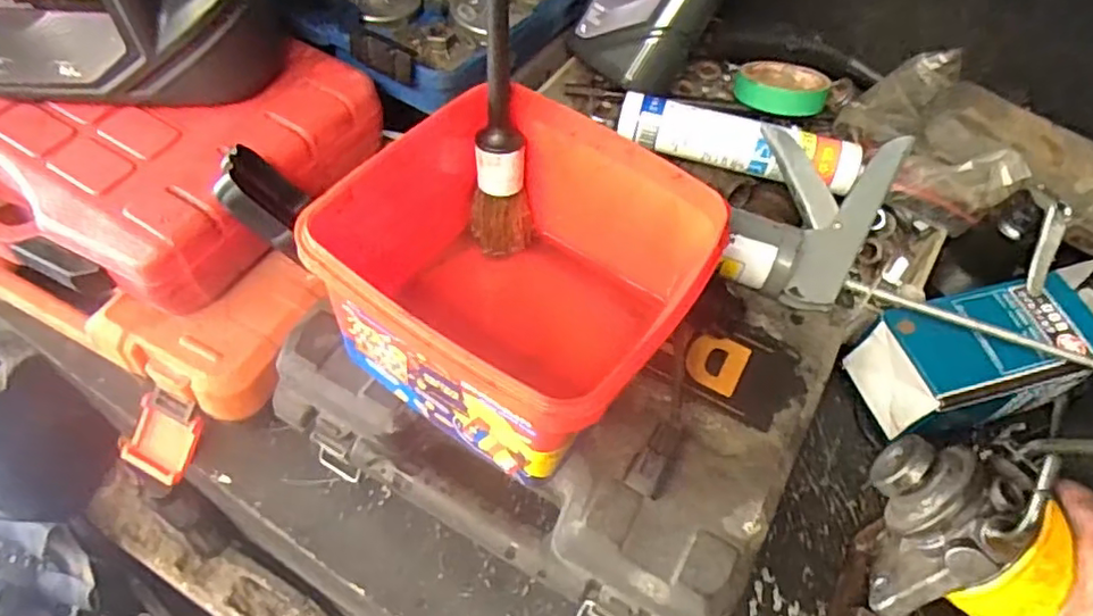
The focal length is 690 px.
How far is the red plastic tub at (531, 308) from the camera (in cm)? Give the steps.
Edge pixels: (608, 128), (392, 394)
Physical size ≈ 21.9 cm
Size in the image = √((608 − 392)² + (394 − 128)²) = 343 px
Depth = focal length × physical size / size in the image = 690 × 21.9 / 343 = 44.1 cm
